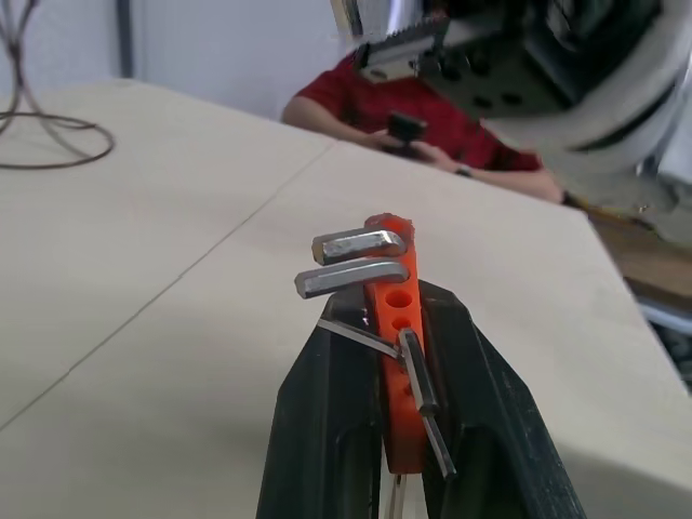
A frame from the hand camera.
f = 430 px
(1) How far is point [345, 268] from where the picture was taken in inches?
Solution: 2.9 inches
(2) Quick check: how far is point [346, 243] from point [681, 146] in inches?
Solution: 5.7 inches
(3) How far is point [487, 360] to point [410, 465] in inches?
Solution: 0.8 inches
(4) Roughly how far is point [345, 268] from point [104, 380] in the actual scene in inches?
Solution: 8.1 inches
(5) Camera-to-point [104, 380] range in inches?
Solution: 8.8 inches
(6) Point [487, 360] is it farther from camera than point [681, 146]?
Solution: no
